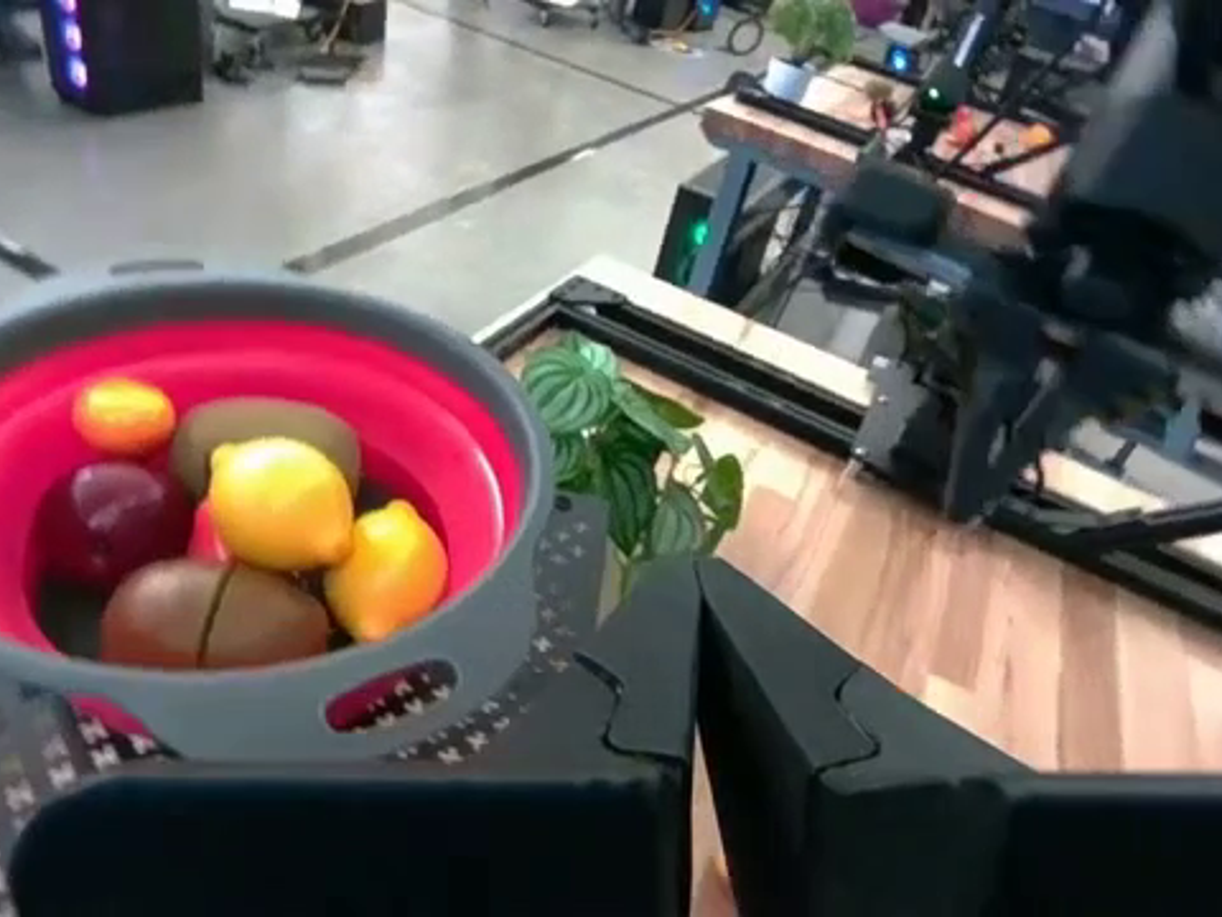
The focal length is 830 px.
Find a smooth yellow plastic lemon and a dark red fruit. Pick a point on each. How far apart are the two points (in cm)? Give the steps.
Smooth yellow plastic lemon: at (281, 495), depth ≈ 26.4 cm
Dark red fruit: at (115, 510), depth ≈ 27.0 cm
Offset across the image ≈ 5.8 cm
Depth offset = 27.0 - 26.4 = 0.6 cm
Total distance = √(offset across the image² + depth offset²) = √(5.8² + 0.6²) = 5.8 cm
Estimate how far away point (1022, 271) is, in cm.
28.5
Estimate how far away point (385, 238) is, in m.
2.693
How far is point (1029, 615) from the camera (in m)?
0.627
